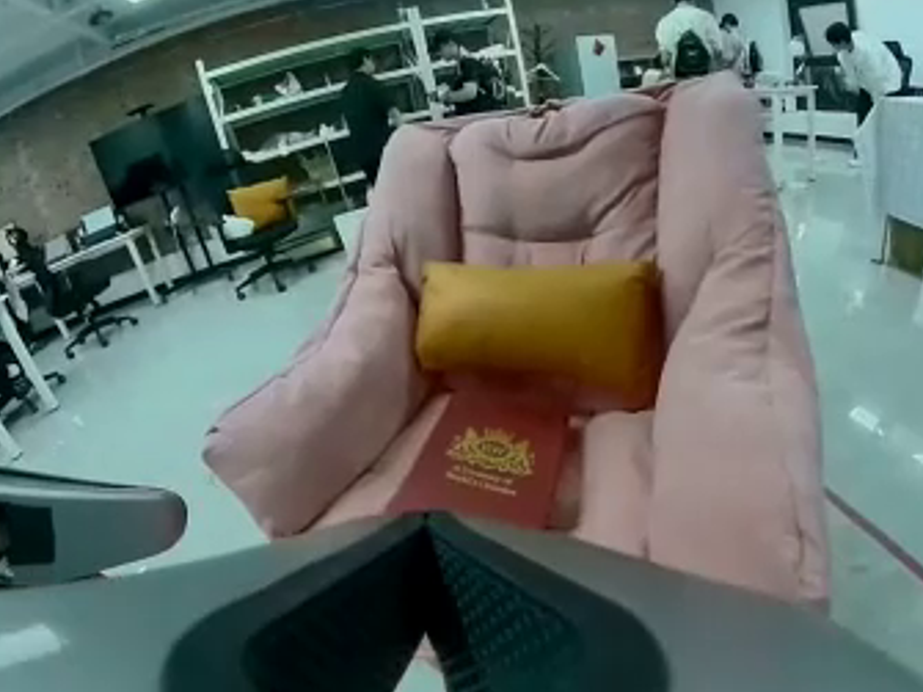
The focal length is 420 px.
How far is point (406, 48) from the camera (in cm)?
374.4
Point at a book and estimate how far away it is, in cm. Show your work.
Pixel: (491, 453)
Edges: (423, 451), (560, 465)
Size in the image = √((560 − 423)² + (465 − 451)²) = 138 px
True size ≈ 16.8 cm
Depth = focal length × true size / size in the image = 420 × 16.8 / 138 = 51.1 cm
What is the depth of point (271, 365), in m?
2.017
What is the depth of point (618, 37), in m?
4.141
